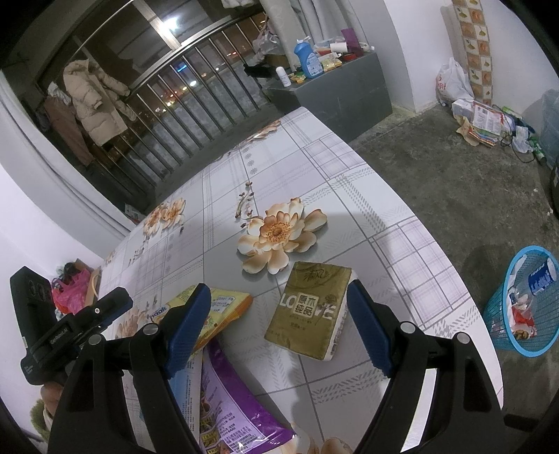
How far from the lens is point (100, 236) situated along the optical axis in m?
1.054

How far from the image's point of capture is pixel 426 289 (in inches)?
5.65

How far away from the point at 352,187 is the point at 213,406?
27.7 cm

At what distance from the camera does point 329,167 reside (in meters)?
0.276

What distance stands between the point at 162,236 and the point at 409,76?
1.294 meters

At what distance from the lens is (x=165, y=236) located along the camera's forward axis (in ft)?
1.274

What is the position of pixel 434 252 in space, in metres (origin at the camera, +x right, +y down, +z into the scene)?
(0.142, 0.019, 0.159)

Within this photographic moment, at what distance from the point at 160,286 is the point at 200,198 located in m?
0.180

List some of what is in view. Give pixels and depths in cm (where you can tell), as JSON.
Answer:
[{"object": "grey box", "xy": [335, 91], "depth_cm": 80.9}, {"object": "blue mesh waste basket", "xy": [524, 307]}, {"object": "yellow wrapper", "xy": [224, 307], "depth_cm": 20.5}, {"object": "gold-brown tissue pack", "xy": [307, 311], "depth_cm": 15.5}]

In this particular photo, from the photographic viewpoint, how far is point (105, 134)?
117.9 cm

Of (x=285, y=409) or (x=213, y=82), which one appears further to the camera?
(x=213, y=82)

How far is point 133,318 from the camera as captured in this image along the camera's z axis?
30.3 centimetres

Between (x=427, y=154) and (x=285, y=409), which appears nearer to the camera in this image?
(x=285, y=409)

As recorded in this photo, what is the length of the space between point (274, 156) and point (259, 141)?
7.3 centimetres

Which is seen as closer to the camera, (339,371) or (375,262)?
(339,371)

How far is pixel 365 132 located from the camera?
101.4cm

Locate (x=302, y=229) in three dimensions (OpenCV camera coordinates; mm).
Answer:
(27, -2, 238)

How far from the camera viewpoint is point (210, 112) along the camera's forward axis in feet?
6.365
